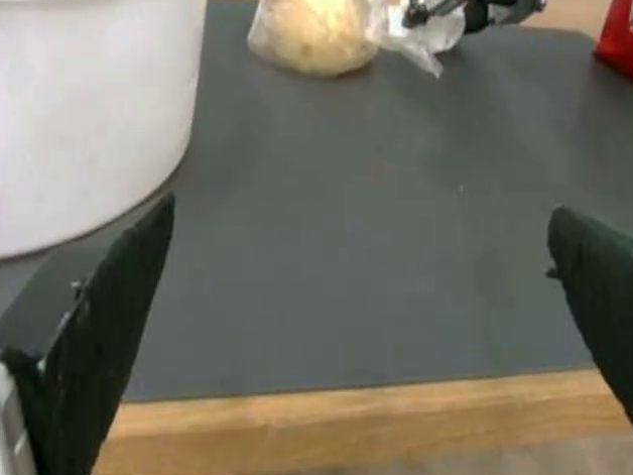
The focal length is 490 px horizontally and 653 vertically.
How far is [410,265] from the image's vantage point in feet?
0.76

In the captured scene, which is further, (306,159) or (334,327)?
(306,159)

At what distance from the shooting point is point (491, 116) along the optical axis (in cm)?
36.3

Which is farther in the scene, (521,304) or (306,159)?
(306,159)

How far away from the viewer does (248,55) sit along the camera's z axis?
1.251ft

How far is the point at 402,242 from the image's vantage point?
0.24m

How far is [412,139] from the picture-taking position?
1.053ft

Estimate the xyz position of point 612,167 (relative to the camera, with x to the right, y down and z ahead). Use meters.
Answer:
(0.200, -0.035, 0.328)

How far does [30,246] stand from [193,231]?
2.58 inches

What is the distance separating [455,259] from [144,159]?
0.489 feet

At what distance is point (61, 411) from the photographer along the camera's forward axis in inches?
3.14

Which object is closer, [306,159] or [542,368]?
[542,368]

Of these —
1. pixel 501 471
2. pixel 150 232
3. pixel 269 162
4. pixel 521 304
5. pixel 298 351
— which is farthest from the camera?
pixel 501 471

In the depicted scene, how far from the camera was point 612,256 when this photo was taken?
0.335 ft

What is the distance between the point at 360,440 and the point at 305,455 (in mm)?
20

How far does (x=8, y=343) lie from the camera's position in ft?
0.25

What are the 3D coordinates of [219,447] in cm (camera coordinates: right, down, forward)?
(-3.4, 5.4, 17.0)

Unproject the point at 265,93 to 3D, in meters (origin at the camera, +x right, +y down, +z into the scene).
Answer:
(-0.035, -0.075, 0.339)

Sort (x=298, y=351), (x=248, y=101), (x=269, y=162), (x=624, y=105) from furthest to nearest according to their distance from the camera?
1. (x=624, y=105)
2. (x=248, y=101)
3. (x=269, y=162)
4. (x=298, y=351)

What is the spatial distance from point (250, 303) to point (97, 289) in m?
0.11

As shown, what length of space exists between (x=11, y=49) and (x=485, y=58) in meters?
0.40

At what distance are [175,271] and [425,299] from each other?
0.356ft

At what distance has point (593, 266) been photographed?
108 mm
